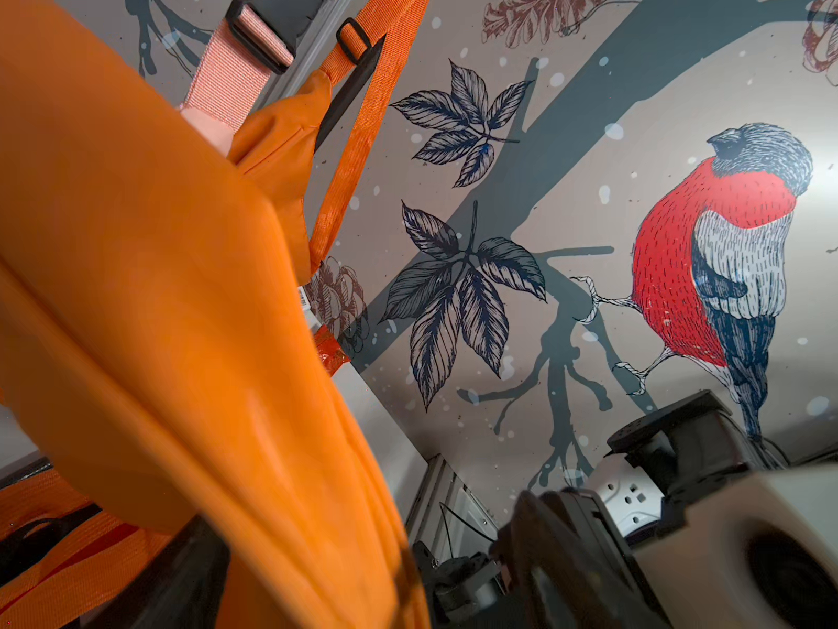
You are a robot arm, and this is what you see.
[request] Relative to the gripper, where exactly is the strap at (398, 31): left/right, above/below, ahead/behind? Round it.
[reply] 3 centimeters right, 15 centimeters up and 33 centimeters forward.
[request] Relative to the gripper, where exactly is the orange fabric at (14, 512): left/right, above/below, ahead/behind? Round it.
[reply] 25 centimeters left, 14 centimeters down and 10 centimeters forward.
